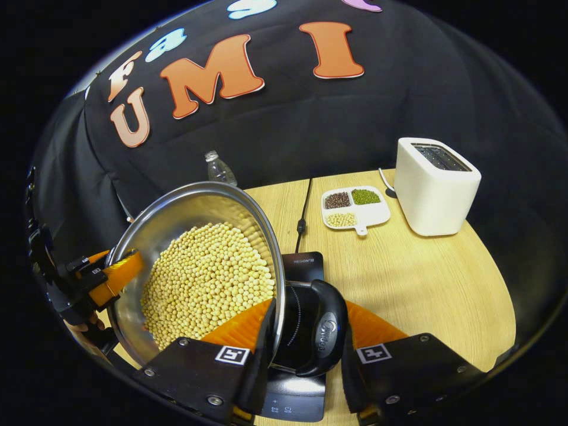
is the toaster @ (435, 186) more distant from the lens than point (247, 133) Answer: No.
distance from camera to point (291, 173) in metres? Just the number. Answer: 0.699
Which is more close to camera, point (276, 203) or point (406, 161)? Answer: point (406, 161)
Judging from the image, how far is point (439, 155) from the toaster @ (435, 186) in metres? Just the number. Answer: 0.149
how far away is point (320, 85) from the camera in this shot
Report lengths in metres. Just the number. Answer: 0.455
